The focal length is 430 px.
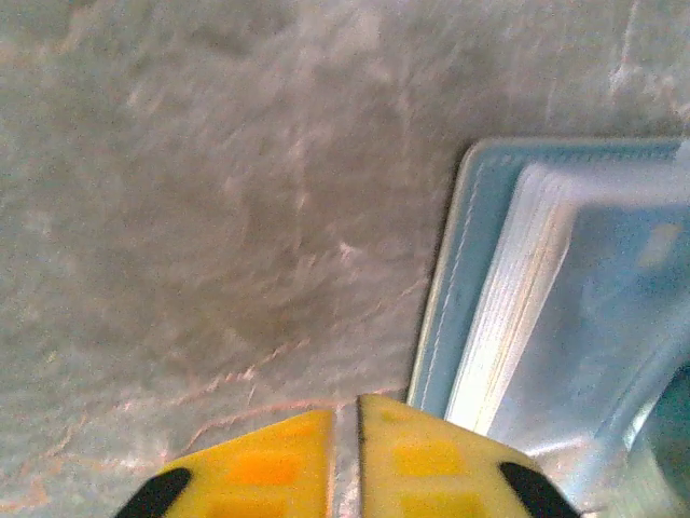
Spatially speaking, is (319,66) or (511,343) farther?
(511,343)

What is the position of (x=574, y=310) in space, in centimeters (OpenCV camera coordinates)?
(5.7, 1.2, 10.3)

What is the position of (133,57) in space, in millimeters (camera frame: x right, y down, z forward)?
(-32, -31, 64)

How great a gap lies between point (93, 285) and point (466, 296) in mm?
83

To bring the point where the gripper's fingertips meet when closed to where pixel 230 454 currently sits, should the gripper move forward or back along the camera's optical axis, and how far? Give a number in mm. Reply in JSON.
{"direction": "back", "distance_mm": 23}

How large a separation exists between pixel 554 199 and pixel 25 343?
11.1cm

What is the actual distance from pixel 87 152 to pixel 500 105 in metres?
0.078

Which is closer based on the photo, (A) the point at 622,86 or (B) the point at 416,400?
(A) the point at 622,86

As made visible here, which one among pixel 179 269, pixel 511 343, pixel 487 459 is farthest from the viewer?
pixel 511 343

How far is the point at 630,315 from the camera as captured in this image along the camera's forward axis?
0.109m

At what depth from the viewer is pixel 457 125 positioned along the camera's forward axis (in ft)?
0.283

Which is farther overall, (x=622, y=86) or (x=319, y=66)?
(x=622, y=86)

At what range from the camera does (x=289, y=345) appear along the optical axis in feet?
0.340

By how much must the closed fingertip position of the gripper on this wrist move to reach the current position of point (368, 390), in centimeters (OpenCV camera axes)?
(0.7, 0.2, 2.8)

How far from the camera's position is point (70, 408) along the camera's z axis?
9.5 cm

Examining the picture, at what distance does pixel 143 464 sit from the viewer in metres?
0.111

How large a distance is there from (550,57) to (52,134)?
9.2 centimetres

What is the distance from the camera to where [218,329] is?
95mm

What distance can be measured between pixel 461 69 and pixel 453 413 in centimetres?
9.6

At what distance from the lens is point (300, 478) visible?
6.2 centimetres

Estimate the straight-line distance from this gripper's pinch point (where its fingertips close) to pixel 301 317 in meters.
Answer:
0.024

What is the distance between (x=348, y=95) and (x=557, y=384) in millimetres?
100

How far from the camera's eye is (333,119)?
0.078m

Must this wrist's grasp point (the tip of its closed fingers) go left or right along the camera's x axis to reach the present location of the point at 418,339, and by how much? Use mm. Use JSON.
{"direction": "right", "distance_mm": 20}

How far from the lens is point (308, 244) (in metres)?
0.091

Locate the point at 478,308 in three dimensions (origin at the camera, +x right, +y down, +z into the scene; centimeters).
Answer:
(3.5, 1.2, 10.6)

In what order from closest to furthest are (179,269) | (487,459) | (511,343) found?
(487,459), (179,269), (511,343)
